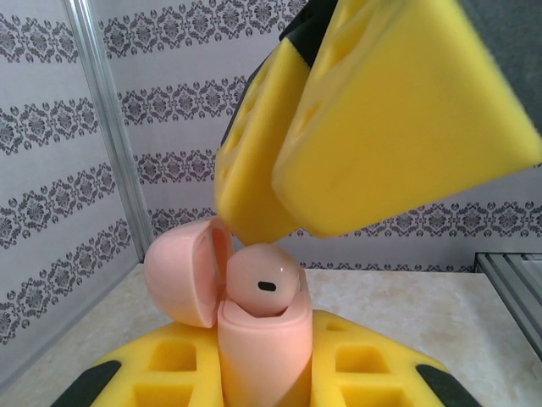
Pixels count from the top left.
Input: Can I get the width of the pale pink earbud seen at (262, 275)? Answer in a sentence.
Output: My estimate is 1.5 cm.
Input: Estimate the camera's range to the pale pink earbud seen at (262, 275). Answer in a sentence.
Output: It's 6.5 cm away.
